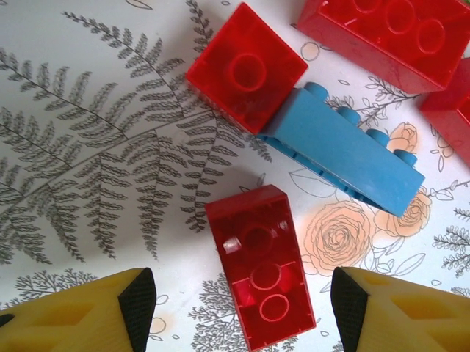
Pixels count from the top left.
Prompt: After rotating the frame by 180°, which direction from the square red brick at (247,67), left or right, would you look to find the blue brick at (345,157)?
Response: Left.

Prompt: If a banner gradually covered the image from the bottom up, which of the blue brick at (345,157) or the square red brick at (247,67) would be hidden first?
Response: The blue brick.

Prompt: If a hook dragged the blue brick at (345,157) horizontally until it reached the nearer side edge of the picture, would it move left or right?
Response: Right.

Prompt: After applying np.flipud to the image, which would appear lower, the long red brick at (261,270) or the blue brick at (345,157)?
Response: The blue brick.

